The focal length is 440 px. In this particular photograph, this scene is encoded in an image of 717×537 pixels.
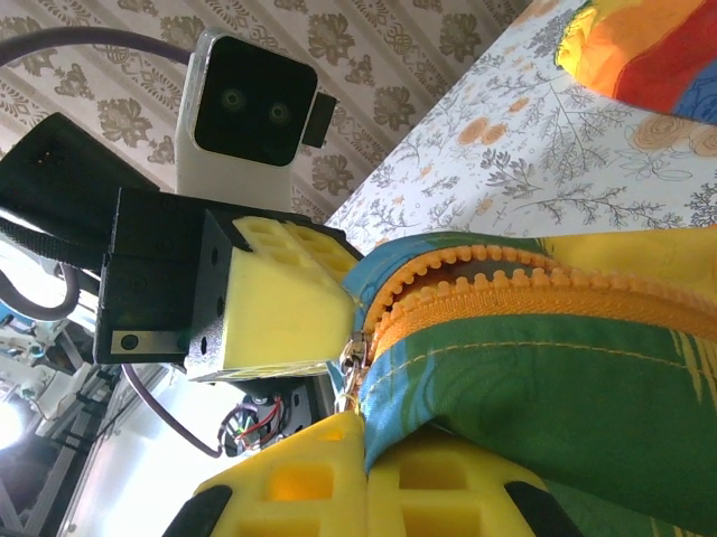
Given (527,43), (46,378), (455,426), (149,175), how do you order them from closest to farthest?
(455,426) → (527,43) → (149,175) → (46,378)

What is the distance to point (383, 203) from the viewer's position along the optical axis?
1.779 ft

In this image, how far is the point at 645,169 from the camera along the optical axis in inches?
11.16

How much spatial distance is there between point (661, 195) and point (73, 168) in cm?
32.1

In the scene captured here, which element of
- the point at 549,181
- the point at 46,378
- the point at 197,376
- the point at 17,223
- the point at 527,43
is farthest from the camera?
the point at 46,378

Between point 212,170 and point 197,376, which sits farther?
point 212,170

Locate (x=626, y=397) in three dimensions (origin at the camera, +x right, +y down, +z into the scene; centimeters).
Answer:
(4.2, 2.1, 6.9)

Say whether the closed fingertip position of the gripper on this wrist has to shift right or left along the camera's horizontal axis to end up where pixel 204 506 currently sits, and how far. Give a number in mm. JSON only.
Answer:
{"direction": "left", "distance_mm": 22}

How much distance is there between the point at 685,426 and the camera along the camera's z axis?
2.71 inches

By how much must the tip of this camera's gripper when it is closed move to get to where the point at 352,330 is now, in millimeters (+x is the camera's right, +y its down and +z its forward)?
(-4, -20, 18)

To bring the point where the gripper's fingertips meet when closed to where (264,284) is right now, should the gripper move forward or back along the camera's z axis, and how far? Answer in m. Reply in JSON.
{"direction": "forward", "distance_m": 0.024}

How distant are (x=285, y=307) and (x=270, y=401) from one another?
33.8 cm

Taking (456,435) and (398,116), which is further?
(398,116)

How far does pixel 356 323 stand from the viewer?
0.358 ft

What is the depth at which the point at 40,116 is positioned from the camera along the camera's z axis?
0.582 meters

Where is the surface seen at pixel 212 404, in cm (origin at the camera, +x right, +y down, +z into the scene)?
(-19.4, 17.7, 56.5)

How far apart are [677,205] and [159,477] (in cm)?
61.3

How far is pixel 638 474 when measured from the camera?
7.0 centimetres

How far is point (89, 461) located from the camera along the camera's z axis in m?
0.822

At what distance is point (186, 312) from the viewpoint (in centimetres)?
16.4

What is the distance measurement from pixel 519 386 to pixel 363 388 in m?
0.027

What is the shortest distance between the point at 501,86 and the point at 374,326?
483 millimetres

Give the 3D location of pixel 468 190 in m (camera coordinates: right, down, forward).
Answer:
(0.103, -0.075, 0.422)

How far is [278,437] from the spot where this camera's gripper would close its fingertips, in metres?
0.315

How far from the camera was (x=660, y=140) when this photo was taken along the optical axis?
0.947 feet

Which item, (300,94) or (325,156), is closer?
(300,94)

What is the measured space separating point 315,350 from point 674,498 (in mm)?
78
